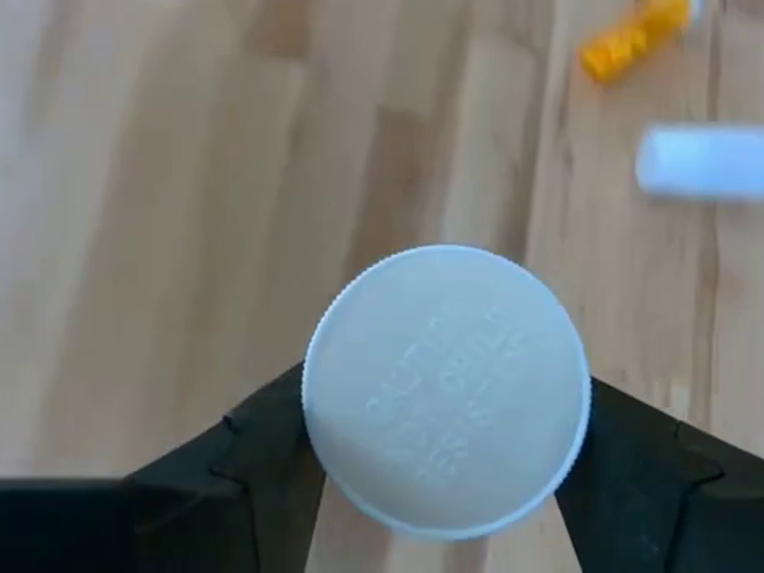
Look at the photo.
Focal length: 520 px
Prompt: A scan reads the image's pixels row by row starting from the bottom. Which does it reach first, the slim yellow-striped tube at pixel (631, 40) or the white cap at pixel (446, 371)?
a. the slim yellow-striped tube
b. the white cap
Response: b

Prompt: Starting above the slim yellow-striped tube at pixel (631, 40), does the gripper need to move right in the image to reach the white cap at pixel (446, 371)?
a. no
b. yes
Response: a

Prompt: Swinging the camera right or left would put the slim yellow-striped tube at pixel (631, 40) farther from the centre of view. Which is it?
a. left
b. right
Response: a

